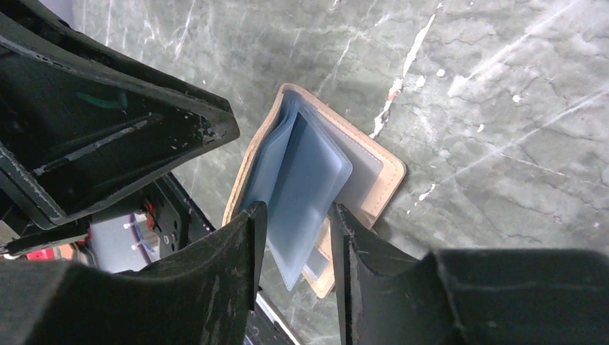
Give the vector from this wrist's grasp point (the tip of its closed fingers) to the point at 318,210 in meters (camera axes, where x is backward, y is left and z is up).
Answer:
(-0.028, -0.010, -0.004)

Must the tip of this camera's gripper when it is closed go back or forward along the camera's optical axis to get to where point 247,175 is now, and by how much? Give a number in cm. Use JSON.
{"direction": "forward", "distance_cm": 2.4}

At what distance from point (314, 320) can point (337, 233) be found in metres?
0.132

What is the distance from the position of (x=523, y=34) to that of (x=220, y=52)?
18.4 cm

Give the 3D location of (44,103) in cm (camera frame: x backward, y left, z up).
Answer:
(-11.3, 9.7, 2.5)

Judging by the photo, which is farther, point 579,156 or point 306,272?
point 306,272

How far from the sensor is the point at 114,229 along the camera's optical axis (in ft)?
1.720

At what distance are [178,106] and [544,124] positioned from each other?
0.140m

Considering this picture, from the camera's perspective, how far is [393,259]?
7.8 cm

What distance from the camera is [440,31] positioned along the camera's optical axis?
12.1 cm

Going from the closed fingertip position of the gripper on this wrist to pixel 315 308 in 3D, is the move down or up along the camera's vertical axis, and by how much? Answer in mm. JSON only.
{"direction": "down", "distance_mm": 74}

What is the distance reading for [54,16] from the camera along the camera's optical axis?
0.137m

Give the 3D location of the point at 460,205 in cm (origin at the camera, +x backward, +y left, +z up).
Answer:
(-13.0, -6.3, -1.4)

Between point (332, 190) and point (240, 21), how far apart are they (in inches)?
4.92

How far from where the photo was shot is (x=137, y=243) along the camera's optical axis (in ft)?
1.420

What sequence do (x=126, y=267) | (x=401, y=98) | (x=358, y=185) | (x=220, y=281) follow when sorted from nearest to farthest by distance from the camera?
(x=220, y=281) → (x=401, y=98) → (x=358, y=185) → (x=126, y=267)

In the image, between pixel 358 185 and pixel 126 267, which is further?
pixel 126 267

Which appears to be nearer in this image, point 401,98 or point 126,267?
point 401,98

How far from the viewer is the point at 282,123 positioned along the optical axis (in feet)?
0.570

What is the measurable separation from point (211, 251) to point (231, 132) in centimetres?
7.6

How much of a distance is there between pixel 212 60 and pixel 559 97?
0.210m

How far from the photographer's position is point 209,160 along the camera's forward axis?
265 millimetres

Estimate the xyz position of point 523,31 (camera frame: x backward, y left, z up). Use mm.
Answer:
(-104, -72, 47)

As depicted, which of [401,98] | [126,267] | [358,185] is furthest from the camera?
[126,267]

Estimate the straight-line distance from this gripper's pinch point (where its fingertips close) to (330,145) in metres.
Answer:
0.040

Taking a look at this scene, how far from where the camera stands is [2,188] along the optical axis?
0.107 m

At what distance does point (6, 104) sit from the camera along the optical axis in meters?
0.109
